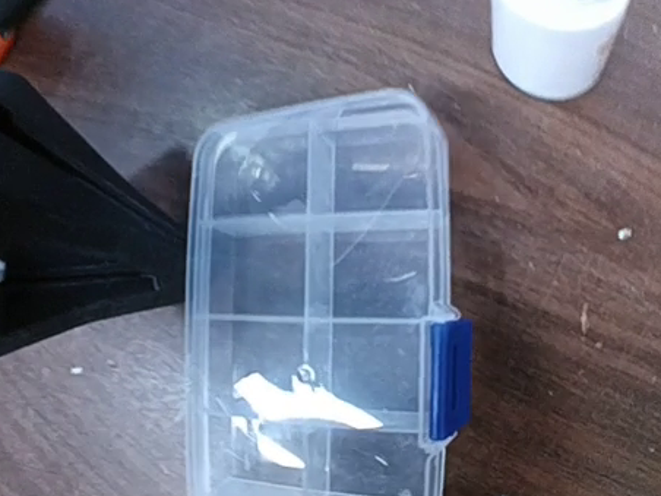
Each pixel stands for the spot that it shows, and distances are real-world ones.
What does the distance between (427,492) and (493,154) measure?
8.9 centimetres

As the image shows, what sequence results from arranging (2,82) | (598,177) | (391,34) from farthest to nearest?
1. (391,34)
2. (598,177)
3. (2,82)

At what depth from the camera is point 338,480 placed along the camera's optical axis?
116 mm

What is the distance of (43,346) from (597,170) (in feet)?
0.646

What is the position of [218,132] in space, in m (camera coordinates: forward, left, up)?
(0.132, 0.031, 0.032)

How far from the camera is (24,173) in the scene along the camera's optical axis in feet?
0.285

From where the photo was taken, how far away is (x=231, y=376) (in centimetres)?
12.6

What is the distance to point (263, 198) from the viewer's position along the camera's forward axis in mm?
130

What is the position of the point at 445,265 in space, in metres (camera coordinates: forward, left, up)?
(0.113, -0.027, -0.004)

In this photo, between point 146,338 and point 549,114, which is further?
point 146,338

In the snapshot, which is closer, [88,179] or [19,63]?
[88,179]

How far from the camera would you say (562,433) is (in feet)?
0.369

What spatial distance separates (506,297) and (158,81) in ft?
0.447

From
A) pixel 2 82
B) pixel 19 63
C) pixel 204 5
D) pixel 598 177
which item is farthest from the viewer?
pixel 19 63

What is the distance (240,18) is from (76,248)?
4.00 inches

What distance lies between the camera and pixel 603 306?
0.374ft

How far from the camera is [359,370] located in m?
0.117

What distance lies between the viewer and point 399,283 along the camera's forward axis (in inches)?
4.58

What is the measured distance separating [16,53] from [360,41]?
175mm

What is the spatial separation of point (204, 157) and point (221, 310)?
42 mm

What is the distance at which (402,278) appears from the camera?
116 mm

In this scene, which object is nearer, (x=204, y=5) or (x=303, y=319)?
(x=303, y=319)

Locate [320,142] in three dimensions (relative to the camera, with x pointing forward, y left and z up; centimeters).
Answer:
(12.5, 0.2, 2.7)
